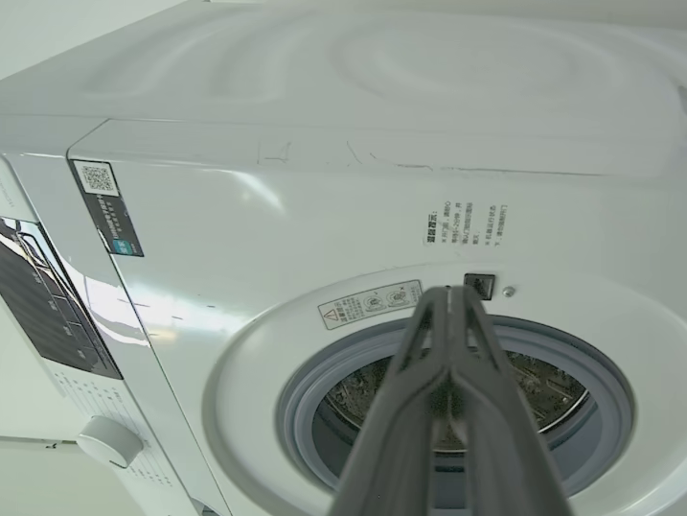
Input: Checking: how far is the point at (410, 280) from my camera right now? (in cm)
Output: 34.1 centimetres.
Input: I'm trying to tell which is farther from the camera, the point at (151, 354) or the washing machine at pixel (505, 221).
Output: The point at (151, 354).
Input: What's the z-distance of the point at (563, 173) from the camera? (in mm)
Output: 257 millimetres.
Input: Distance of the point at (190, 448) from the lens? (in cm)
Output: 48.7 centimetres.
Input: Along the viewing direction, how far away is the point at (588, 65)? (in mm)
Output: 448 millimetres.
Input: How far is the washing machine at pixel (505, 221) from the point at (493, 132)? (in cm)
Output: 6.8 centimetres.
